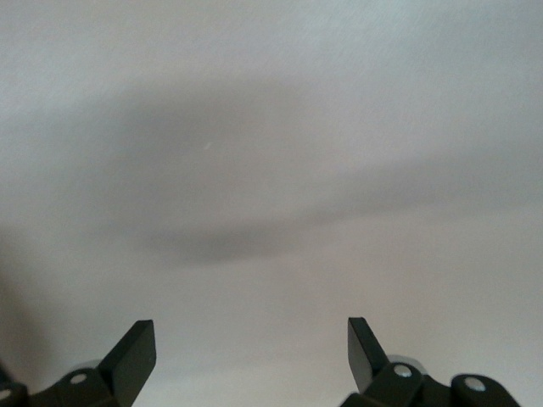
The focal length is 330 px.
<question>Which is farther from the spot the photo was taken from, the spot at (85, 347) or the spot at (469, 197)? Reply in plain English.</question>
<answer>The spot at (85, 347) is the farther one.</answer>
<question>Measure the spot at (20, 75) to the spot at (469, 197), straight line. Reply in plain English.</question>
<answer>Close to 13.6 inches.</answer>
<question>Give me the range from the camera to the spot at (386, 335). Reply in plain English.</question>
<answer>The camera is 12.6 inches from the spot at (386, 335).</answer>
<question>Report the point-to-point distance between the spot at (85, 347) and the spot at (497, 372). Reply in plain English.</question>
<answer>My estimate is 16.8 inches.</answer>
